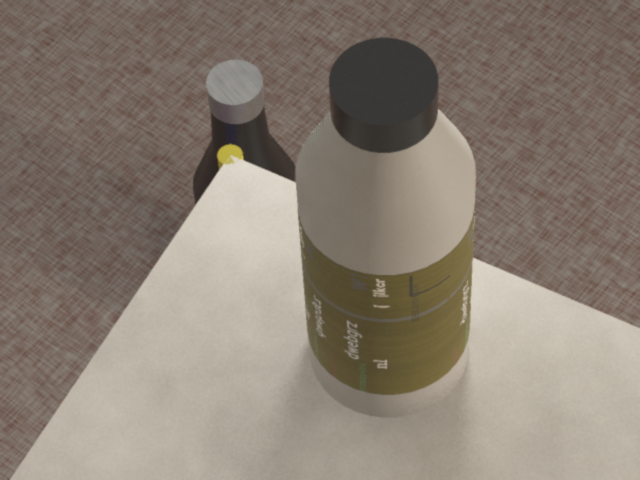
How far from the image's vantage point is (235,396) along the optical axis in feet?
2.331

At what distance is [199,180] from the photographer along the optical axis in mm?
1225

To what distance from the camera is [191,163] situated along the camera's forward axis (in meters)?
1.415

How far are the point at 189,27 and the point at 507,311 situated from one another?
2.577 ft

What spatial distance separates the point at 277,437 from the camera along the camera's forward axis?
0.702 m

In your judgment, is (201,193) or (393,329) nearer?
(393,329)

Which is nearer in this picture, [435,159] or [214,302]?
[435,159]

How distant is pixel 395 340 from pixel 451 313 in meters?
0.019

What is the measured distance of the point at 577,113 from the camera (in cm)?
142.6

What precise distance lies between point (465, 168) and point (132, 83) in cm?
84.6

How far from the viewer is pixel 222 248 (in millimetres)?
742

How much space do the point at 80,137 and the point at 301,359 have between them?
736 millimetres

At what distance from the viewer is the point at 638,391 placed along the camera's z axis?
2.316 ft

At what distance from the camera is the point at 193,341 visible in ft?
2.370

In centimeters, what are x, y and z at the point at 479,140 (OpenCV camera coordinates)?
(10.3, -6.4, 141.7)

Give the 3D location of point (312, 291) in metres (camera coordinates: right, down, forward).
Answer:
(-0.002, 0.016, 0.665)

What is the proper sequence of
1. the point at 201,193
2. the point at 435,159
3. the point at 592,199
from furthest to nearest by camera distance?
the point at 592,199 > the point at 201,193 > the point at 435,159
